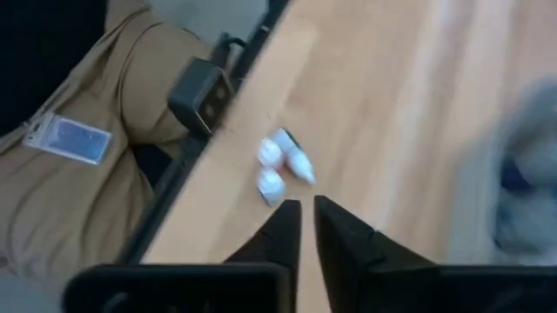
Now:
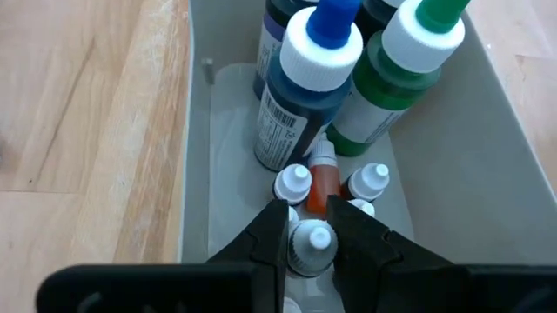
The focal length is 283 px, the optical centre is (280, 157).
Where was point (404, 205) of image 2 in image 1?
out of view
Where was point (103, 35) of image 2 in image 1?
[373, 94]
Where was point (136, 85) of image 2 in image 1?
[394, 143]
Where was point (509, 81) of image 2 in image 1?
out of view
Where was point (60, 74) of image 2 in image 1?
[343, 121]
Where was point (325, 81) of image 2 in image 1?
out of view
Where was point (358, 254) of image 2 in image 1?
on the gripper
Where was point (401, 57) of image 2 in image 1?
out of view
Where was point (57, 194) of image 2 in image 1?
hidden
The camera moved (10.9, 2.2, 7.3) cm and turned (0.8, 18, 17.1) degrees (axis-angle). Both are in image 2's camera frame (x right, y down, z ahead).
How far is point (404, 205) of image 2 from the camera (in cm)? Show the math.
Same point in image 1: out of view, so can't triangulate
Depth by eye ≈ 18.0 cm
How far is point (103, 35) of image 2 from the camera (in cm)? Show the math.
Same point in image 1: (373, 94)
Lens distortion: small
With the camera's turn undone = (373, 94) rotated by (-0.8, -18, -17.1) degrees = (261, 90)
Parallax in x = 261 - 103 = 158 px
Pixels from centre = 261 - 280 = -19 px
Depth = (focal length · move right - pixels from centre · move ahead) / parallax = (283 · 10.9 - (-19) · 7.3) / 158 = (3084.7 - (-138.7)) / 158 = 3223.4 / 158 = 20.4 cm
